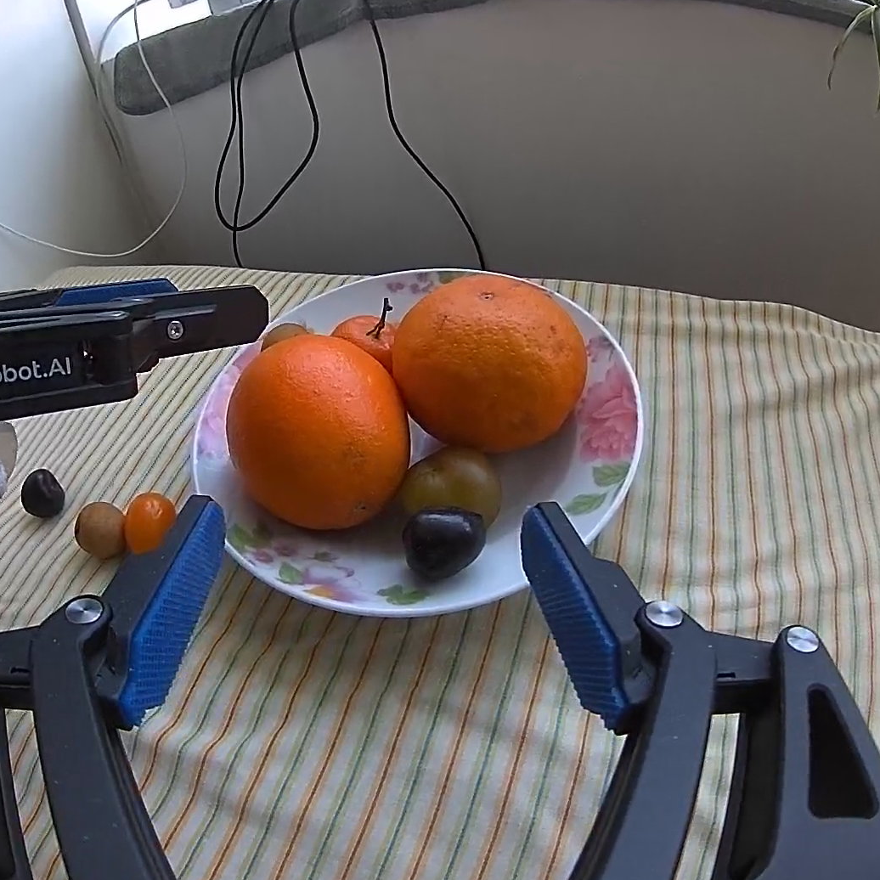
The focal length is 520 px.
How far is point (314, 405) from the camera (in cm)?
16.2
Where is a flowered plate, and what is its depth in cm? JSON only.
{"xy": [584, 466], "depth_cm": 17.2}
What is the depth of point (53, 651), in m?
0.061
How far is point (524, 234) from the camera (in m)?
0.429
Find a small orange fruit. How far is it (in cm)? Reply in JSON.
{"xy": [315, 413], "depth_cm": 16.1}
